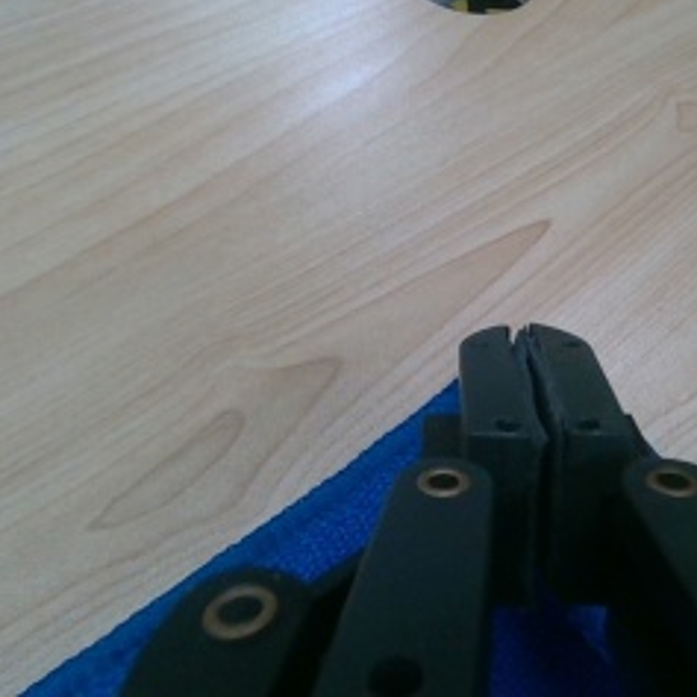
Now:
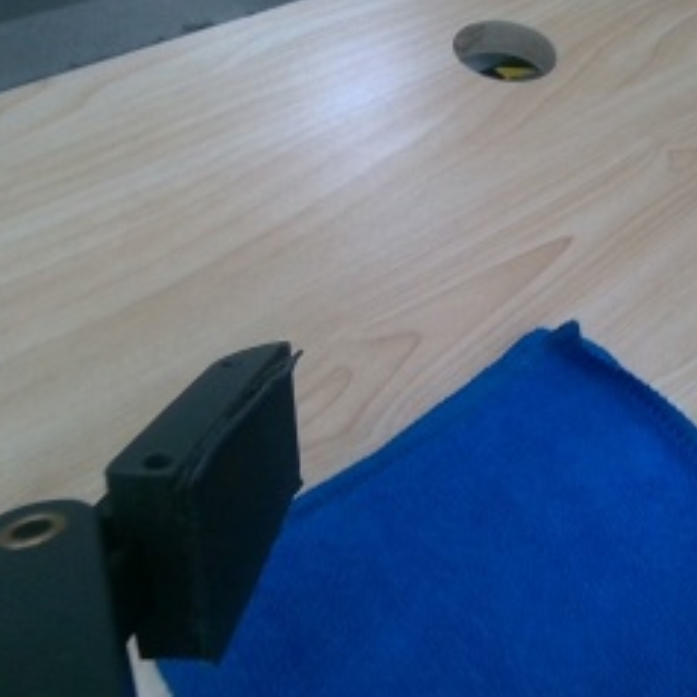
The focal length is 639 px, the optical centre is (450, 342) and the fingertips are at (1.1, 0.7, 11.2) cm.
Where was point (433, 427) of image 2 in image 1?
[323, 503]
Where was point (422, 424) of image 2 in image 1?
[311, 499]
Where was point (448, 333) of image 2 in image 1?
[380, 358]
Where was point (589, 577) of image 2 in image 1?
out of view
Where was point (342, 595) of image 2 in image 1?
out of view
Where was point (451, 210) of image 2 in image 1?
[393, 185]
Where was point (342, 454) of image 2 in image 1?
[217, 542]
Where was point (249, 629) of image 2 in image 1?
out of view
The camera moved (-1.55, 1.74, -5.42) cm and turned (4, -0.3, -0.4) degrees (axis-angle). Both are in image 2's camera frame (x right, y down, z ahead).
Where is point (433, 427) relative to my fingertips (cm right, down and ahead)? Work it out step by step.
Match in image 1: (323, 503)
Lens distortion: small
Corrected for the turn = (323, 503) rotated by (-4, 0.3, 0.4) degrees = (323, 550)
Shift in y = 550 − 427 = 123 px
Pixels from centre = 550 − 342 = 208 px
Depth = (focal length × move down − pixels from centre × move ahead) ÷ shift = (639 × 1.74 − 208 × (-5.42)) ÷ 123 = (1111.86 − (-1127.36)) ÷ 123 = 2239.22 ÷ 123 = 18.2 cm
Right of the camera = (x − centre x) × depth ÷ focal length = (433 − 450) × 18.2 ÷ 639 = -0.5 cm
Down from the camera = (y − centre y) × depth ÷ focal length = (427 − 342) × 18.2 ÷ 639 = 2.4 cm
From the fingertips = (right, down, depth) − fingertips = (-0.5, 2.4, 18.2) − (1.1, 0.7, 11.2) = (-1.6, 1.7, 7.0) cm
Between the fingers? no
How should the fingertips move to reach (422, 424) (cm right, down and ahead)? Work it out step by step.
Match in image 1: (311, 499)
Lens distortion: small
Corrected for the turn = (311, 499) rotated by (-4, 0.3, 0.4) degrees = (311, 546)
Shift in y = 546 − 424 = 122 px
Pixels from centre = 546 − 342 = 204 px
Depth = (focal length × move down − pixels from centre × move ahead) ÷ shift = (639 × 1.74 − 204 × (-5.42)) ÷ 122 = (1111.86 − (-1105.68)) ÷ 122 = 2217.54 ÷ 122 = 18.2 cm
Right of the camera = (x − centre x) × depth ÷ focal length = (422 − 450) × 18.2 ÷ 639 = -0.8 cm
Down from the camera = (y − centre y) × depth ÷ focal length = (424 − 342) × 18.2 ÷ 639 = 2.3 cm
From the fingertips = (right, down, depth) − fingertips = (-0.8, 2.3, 18.2) − (1.1, 0.7, 11.2) = (-1.9, 1.6, 7.0) cm
Between the fingers? no
